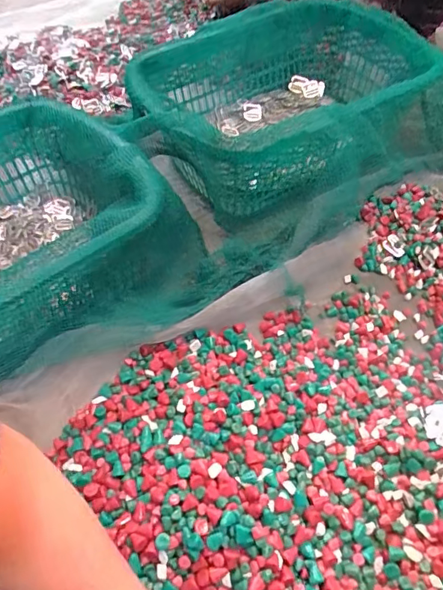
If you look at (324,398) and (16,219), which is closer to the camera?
(324,398)

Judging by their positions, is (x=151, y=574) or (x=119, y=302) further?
(x=119, y=302)

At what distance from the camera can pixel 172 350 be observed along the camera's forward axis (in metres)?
0.607

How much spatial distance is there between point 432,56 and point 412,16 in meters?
0.422

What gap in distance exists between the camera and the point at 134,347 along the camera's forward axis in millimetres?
593

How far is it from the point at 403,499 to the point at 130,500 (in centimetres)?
27.9

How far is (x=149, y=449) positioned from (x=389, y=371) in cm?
30.6

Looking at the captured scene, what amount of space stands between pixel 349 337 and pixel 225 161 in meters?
0.295

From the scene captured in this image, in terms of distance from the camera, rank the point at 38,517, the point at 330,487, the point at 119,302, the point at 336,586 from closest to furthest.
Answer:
the point at 38,517, the point at 336,586, the point at 330,487, the point at 119,302

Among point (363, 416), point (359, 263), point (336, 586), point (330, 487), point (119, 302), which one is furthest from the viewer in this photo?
point (359, 263)

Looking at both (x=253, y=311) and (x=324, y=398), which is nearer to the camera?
(x=324, y=398)

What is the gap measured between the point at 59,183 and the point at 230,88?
0.426 metres

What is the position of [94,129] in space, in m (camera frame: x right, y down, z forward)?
(-0.183, -0.238, 0.676)

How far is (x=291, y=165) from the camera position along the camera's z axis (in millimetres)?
721

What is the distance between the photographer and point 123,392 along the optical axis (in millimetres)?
570

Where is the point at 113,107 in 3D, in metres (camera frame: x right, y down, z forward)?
(-0.233, -0.404, 1.009)

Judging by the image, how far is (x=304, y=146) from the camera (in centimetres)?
69.4

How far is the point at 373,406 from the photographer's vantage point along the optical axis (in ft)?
1.785

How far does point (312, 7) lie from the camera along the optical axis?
90.1 centimetres

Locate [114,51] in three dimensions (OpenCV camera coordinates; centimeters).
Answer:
(-26.3, -59.9, 115.4)

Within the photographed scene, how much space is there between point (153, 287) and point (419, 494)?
418 mm

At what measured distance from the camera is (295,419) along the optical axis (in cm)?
52.0

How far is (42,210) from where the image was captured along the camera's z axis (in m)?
0.763
